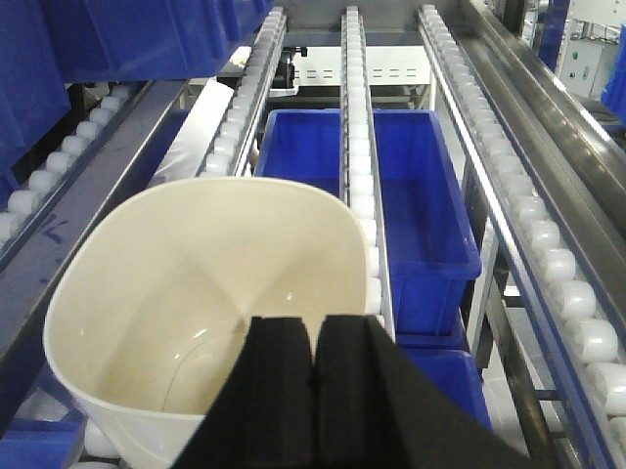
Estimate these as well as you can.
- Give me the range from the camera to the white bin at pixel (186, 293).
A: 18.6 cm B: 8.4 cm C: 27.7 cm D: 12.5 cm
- C
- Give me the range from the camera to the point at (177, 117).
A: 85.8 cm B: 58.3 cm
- B
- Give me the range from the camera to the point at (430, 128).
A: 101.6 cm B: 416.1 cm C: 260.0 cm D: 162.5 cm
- A
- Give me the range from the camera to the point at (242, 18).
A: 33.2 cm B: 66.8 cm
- B
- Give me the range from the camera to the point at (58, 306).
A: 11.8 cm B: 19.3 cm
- B
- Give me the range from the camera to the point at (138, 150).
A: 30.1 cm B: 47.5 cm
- B
